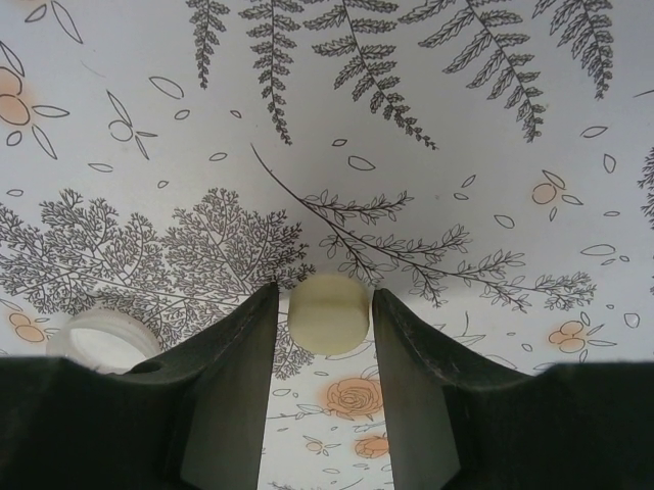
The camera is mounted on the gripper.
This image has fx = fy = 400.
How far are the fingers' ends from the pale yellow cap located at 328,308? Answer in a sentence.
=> The gap between the jaw tips and the pale yellow cap located at 328,308 is about 0.007 m.
